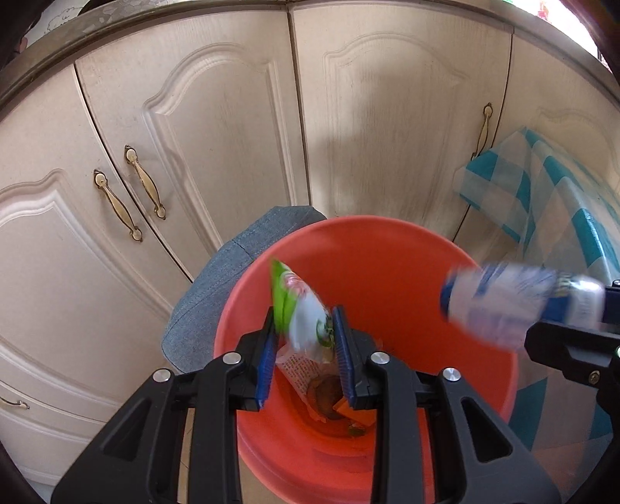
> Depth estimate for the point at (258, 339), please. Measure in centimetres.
9.1
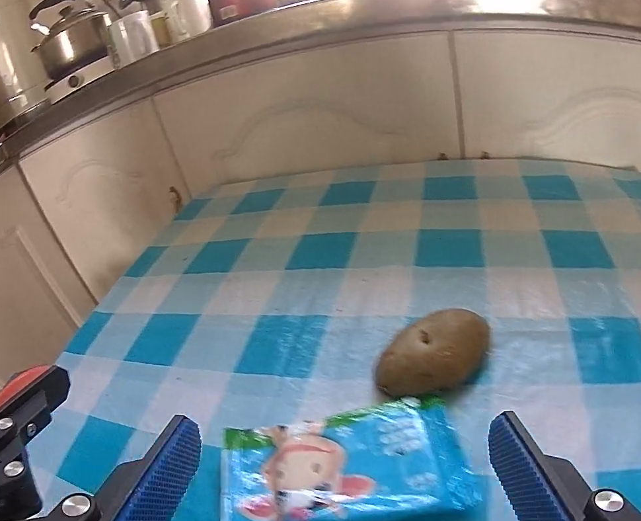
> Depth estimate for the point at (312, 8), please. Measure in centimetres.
38.3
